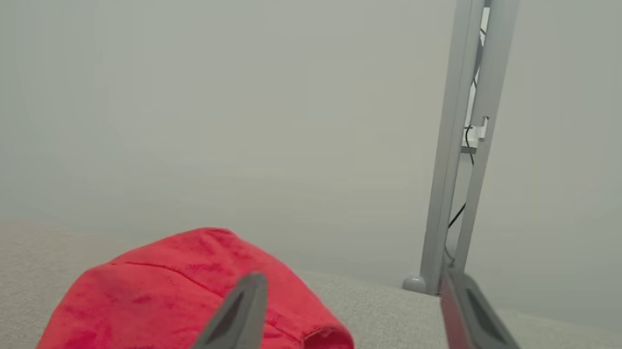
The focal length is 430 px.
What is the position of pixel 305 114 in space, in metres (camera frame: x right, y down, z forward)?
(-0.007, -0.087, 0.668)

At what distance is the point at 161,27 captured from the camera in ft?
2.306

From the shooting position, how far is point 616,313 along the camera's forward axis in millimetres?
583

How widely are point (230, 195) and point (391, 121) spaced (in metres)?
0.293

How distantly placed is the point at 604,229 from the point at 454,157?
0.234 m

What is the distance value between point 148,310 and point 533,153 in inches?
21.55

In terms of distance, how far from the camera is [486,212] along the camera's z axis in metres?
0.625

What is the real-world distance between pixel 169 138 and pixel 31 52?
269 mm

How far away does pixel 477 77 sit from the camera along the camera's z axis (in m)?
0.592

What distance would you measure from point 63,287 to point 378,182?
0.431m

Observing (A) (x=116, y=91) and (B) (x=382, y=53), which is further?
(A) (x=116, y=91)

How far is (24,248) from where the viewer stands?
46.1 centimetres

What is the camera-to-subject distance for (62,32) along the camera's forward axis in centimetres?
75.7

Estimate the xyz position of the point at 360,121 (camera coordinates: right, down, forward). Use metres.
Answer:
(0.072, -0.076, 0.645)

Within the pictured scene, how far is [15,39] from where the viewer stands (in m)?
0.788

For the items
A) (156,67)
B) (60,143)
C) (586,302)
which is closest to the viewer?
(586,302)

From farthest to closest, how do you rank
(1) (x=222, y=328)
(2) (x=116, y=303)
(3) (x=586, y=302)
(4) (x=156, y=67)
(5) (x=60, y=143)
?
(5) (x=60, y=143) → (4) (x=156, y=67) → (3) (x=586, y=302) → (2) (x=116, y=303) → (1) (x=222, y=328)

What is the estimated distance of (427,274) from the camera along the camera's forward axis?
676 mm

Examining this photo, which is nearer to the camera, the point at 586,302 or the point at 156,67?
the point at 586,302

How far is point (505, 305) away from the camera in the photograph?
642 mm

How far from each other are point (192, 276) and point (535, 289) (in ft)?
1.923

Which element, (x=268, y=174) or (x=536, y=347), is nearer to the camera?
(x=536, y=347)

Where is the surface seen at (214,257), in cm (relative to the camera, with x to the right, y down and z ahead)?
(-4.9, 4.3, 22.3)
